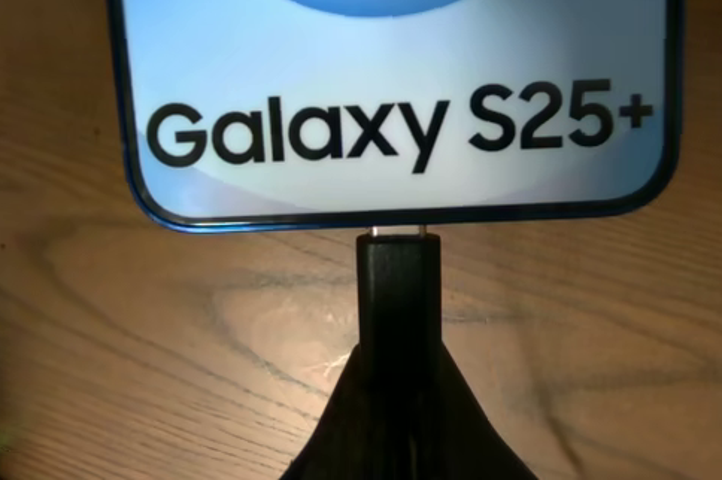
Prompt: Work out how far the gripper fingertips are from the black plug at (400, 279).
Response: 3.5 centimetres.

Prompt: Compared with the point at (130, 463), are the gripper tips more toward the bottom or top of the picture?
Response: Top.

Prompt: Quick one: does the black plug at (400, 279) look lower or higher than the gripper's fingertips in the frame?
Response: Higher.

